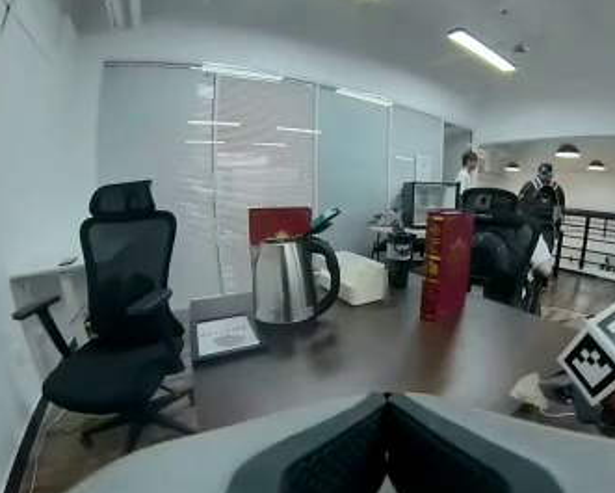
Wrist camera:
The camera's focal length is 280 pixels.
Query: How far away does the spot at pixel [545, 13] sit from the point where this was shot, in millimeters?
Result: I'd estimate 2206 mm.
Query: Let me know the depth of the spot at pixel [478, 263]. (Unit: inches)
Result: It's 49.3 in away.
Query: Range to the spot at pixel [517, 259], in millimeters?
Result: It's about 1096 mm away.
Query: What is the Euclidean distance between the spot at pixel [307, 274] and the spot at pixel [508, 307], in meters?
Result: They're about 0.583 m apart.
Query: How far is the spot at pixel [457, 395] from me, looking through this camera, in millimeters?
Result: Depth: 370 mm.
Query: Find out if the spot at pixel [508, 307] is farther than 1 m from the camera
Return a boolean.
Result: false
